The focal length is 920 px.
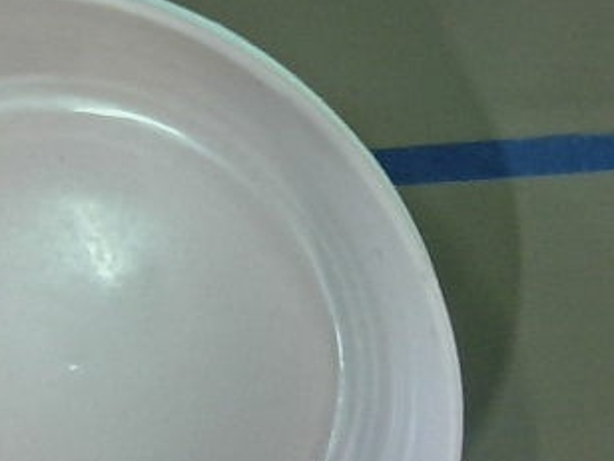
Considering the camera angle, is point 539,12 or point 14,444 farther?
point 14,444

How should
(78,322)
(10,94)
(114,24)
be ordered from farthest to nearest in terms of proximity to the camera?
(78,322) → (10,94) → (114,24)

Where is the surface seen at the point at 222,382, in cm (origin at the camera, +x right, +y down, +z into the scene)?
(-2.3, 4.1, 25.1)

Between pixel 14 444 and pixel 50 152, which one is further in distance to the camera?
pixel 14 444

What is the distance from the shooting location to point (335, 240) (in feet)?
0.744

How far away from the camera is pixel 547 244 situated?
0.783 feet

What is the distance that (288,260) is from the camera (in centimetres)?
23.6

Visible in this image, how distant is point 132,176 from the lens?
0.233m

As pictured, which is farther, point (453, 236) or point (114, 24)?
point (453, 236)

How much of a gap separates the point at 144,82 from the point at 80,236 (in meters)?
0.050

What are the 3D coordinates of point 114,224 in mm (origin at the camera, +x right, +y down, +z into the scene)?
(-50, -2, 239)

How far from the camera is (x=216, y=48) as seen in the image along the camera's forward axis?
0.650 feet

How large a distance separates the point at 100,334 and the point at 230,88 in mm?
83

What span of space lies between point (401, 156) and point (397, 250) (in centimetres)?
3.1

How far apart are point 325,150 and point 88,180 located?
66 mm

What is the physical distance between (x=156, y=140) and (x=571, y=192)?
0.339 feet

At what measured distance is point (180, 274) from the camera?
9.53 inches

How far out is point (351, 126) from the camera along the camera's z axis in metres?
0.232

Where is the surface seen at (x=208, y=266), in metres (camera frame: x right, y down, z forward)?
(-0.026, 0.009, 0.240)

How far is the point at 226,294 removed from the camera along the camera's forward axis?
0.242m

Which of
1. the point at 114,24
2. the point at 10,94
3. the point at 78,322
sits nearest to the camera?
the point at 114,24

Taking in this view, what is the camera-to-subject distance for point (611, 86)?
0.224 metres

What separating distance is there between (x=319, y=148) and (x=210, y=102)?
0.028 meters
